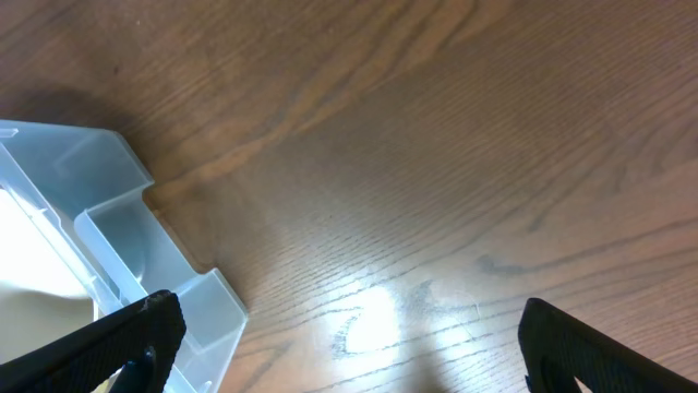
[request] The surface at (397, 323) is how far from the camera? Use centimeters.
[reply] 34.8
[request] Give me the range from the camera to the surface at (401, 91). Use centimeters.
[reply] 30.4
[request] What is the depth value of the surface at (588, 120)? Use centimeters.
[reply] 29.4
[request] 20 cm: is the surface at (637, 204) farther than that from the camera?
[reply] yes
